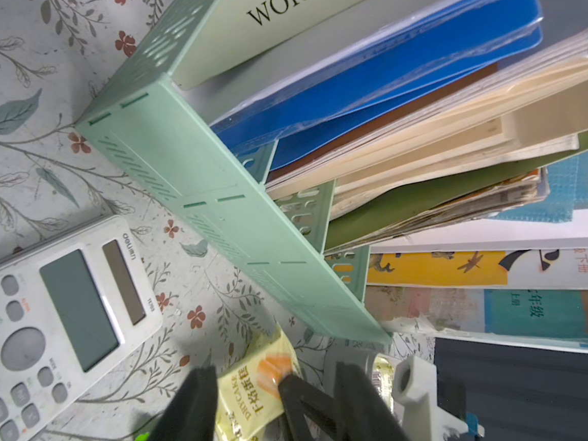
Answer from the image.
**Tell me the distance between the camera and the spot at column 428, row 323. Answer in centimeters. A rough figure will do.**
33cm

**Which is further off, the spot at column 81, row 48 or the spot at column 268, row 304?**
The spot at column 268, row 304

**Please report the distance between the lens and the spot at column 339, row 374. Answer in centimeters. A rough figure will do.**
9cm

